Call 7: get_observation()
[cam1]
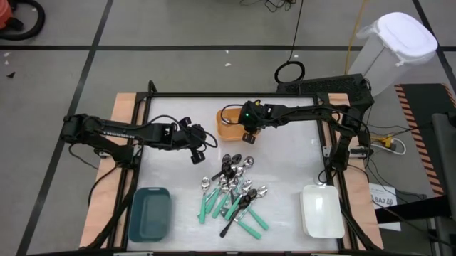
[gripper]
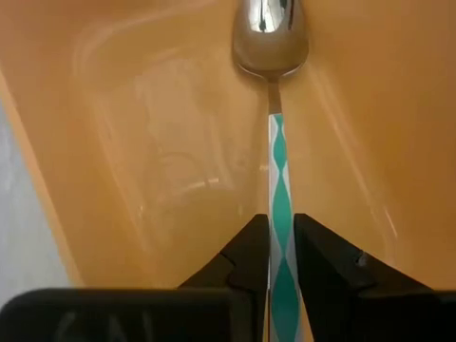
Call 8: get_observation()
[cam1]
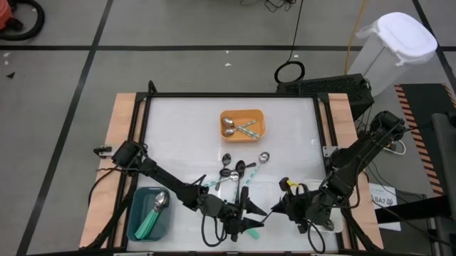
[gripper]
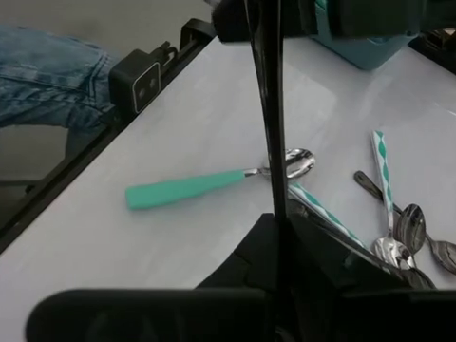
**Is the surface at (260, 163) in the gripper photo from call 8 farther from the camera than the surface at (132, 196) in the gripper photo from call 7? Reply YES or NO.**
YES.

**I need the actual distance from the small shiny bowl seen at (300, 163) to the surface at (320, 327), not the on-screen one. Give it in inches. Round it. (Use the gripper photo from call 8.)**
10 inches.

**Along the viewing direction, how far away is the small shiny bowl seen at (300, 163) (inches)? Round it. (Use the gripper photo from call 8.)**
12 inches.

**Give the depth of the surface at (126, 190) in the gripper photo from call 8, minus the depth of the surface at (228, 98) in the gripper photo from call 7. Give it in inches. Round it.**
4 inches.

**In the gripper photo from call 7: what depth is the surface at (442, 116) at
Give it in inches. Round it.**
4 inches.

